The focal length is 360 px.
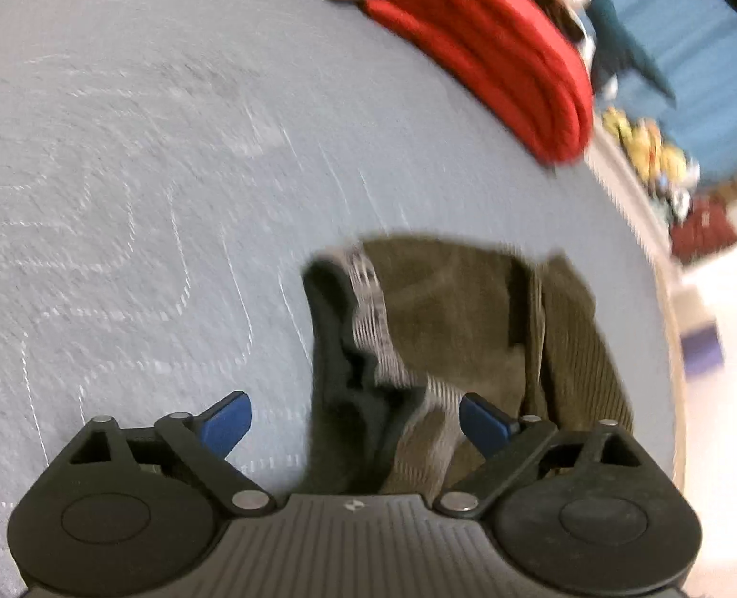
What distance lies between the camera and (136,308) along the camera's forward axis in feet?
0.64

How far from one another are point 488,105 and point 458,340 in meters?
0.66

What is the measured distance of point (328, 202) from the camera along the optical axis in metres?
0.32

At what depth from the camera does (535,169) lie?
698 mm

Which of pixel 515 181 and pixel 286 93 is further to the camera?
pixel 515 181

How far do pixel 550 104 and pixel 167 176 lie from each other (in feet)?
2.39

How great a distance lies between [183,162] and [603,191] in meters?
1.38

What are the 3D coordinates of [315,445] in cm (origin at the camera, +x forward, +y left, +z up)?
(22.9, 3.7, -10.1)

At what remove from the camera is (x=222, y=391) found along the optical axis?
0.21 m

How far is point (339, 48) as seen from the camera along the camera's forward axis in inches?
18.22

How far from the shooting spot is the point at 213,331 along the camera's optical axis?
0.22 meters

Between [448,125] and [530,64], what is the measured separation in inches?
10.61

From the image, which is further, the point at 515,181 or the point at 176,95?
the point at 515,181

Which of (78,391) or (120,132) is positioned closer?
(78,391)

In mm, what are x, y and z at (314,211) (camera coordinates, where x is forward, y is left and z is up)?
(306, 48, 78)

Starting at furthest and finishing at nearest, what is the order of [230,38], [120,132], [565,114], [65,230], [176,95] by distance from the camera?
[565,114], [230,38], [176,95], [120,132], [65,230]

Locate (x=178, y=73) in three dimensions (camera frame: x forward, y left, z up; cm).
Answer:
(28.1, 19.9, 24.4)

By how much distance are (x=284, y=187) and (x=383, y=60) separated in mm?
407

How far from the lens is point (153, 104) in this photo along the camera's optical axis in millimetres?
253

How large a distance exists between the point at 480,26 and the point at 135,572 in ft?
2.69

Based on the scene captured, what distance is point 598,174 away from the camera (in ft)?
3.73

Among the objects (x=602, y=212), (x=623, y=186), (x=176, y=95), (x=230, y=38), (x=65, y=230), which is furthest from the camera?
(x=623, y=186)

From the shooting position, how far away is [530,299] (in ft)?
1.21
